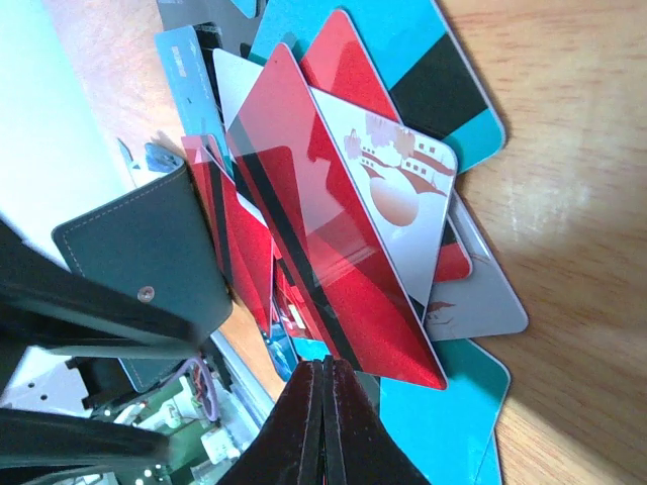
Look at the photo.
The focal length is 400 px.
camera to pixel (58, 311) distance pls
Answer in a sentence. Pixel (58, 311) sits about 4.0 inches away.
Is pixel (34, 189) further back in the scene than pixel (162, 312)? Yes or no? Yes.
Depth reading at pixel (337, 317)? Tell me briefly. About 4.7 inches.
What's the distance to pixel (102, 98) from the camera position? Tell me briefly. Maybe 15.9 inches.
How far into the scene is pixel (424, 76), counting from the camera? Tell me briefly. 2.4 inches from the camera.
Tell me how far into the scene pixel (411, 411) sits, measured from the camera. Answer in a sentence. I'd estimate 4.4 inches.
